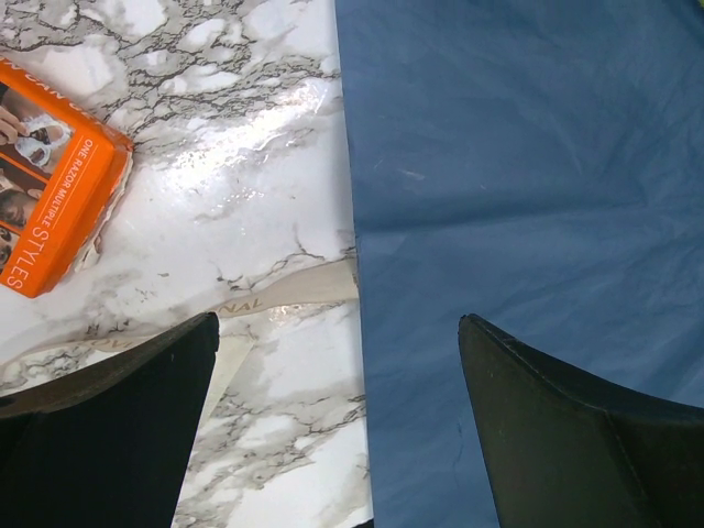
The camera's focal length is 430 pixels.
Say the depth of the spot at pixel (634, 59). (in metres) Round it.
0.24 m

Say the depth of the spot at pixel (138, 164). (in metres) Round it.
0.24 m

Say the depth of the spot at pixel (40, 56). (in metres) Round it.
0.22 m

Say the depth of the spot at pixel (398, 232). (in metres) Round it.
0.26 m

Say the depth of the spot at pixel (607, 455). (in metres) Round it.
0.06 m

